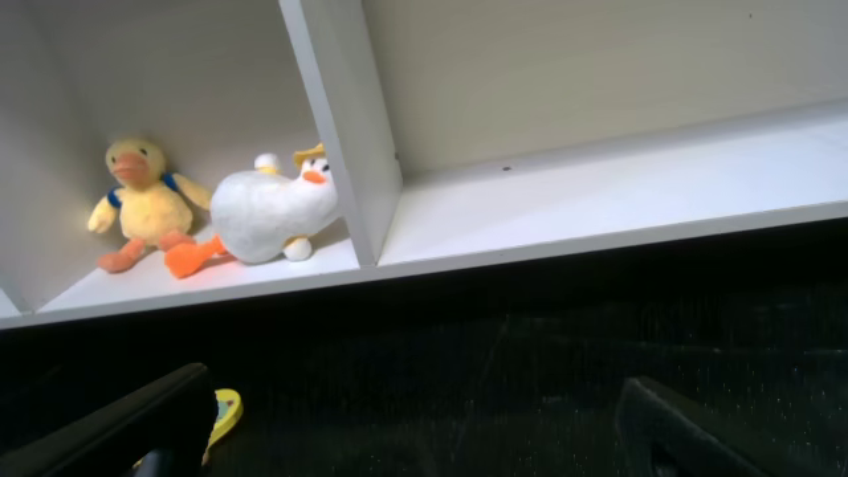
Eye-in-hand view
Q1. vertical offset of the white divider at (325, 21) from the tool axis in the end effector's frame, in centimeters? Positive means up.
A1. 6.7

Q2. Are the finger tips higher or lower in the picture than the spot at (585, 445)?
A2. higher

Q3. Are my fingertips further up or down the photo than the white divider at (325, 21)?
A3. down

